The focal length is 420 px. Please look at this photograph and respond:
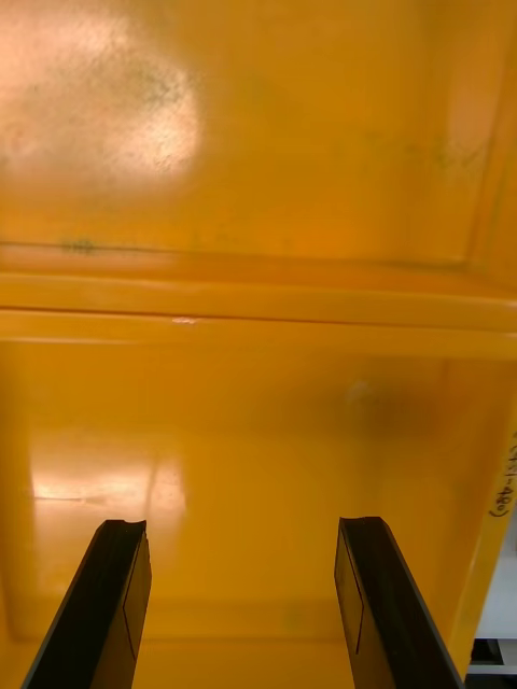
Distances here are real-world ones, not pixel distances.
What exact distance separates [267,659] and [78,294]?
32.7cm

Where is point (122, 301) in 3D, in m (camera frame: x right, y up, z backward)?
(-0.055, 0.014, -0.185)

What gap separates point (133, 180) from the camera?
9.05 inches

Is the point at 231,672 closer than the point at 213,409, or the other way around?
the point at 213,409

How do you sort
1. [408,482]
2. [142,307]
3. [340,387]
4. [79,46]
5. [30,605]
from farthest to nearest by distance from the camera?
1. [30,605]
2. [408,482]
3. [340,387]
4. [79,46]
5. [142,307]

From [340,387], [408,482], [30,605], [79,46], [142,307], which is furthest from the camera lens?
[30,605]

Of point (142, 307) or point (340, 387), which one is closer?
point (142, 307)

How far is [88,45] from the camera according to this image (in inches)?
8.24

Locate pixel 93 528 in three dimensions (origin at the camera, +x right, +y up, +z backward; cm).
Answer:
(-11.1, -13.8, -29.9)

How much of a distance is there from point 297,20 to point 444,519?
0.299 m

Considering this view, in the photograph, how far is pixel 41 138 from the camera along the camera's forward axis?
22.2 cm

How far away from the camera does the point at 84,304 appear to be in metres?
0.185

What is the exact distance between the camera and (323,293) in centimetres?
18.7

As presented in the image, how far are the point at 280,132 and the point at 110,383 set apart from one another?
178mm

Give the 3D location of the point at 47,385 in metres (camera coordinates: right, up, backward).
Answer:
(-0.125, -0.032, -0.264)

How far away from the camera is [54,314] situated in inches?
7.31

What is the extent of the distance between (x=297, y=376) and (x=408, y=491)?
12.3cm

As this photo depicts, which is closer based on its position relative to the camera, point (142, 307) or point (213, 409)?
point (142, 307)

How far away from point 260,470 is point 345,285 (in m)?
0.154

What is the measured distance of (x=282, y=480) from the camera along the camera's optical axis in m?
0.292

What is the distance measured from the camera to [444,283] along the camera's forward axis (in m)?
0.214

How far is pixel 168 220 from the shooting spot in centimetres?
23.7

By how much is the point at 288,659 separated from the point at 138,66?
42.3 cm
